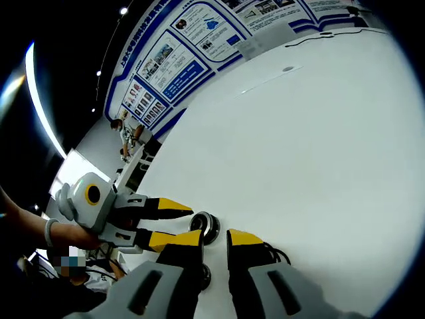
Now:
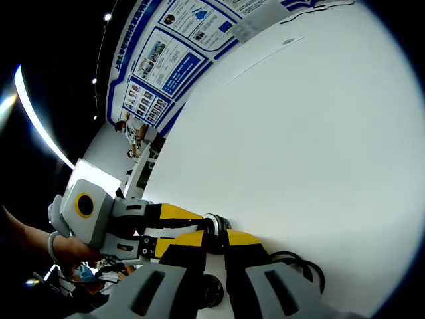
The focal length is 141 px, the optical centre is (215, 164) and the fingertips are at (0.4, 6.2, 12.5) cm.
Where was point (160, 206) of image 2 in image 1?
[158, 200]
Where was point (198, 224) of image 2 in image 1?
[193, 221]
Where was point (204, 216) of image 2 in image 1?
[200, 212]
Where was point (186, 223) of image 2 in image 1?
[179, 214]
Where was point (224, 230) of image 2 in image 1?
[217, 228]
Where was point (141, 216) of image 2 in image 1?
[141, 207]
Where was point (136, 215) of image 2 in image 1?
[137, 206]
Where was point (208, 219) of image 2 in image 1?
[202, 216]
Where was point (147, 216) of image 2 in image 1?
[145, 208]
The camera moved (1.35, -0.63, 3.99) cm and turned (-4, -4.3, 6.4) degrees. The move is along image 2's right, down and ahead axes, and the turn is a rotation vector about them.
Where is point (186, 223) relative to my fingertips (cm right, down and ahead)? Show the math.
Match in image 1: (179, 214)
Lens distortion: too large to triangulate
Estimated depth: about 13.8 cm
Right of the camera: about -3.0 cm
Down from the camera: about 6.3 cm
Offset = (right, down, depth) - fingertips = (-3.0, 6.3, 13.8) - (0.4, 6.2, 12.5) = (-3.4, 0.1, 1.3) cm
Between the fingers? maybe
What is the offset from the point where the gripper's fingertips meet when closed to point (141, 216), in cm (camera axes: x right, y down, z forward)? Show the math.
Match in image 1: (141, 207)
Lens distortion: too large to triangulate
Estimated depth: about 14.0 cm
Right of the camera: about -8.6 cm
Down from the camera: about 6.1 cm
Offset = (right, down, depth) - fingertips = (-8.6, 6.1, 14.0) - (0.4, 6.2, 12.5) = (-9.0, -0.1, 1.5) cm
Between the fingers? no
